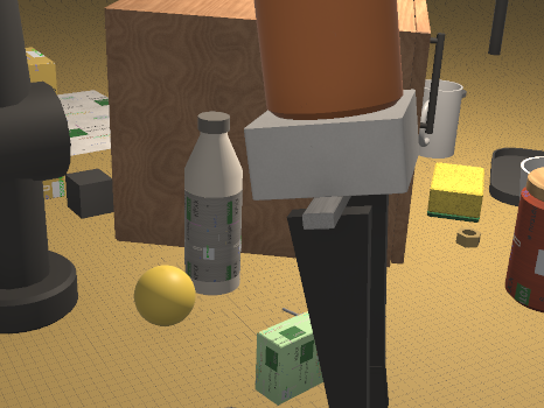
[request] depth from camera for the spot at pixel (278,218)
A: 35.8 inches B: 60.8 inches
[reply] A
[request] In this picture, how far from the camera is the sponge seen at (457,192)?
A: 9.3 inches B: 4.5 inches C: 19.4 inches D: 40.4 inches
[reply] D
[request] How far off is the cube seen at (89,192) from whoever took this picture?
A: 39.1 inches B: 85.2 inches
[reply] A
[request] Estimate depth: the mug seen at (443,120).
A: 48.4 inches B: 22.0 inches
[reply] A
